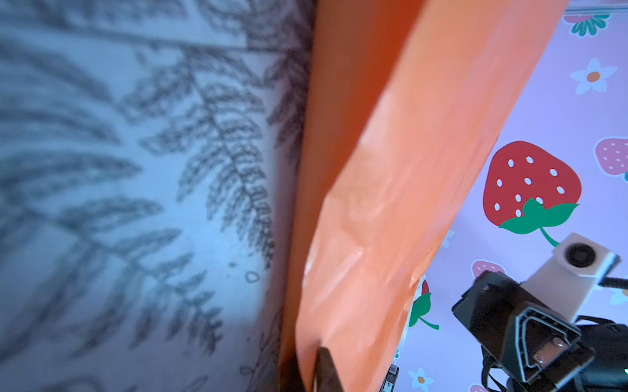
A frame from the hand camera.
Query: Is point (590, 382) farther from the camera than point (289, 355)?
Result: Yes.
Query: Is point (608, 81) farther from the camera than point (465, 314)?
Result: Yes.
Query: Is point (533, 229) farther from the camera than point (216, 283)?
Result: Yes.
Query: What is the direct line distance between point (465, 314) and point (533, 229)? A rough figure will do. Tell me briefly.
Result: The Euclidean distance from point (465, 314) to point (533, 229) measures 444 millimeters.
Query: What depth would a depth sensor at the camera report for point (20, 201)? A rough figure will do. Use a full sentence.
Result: The distance from the camera to point (20, 201) comes out to 24 millimeters.
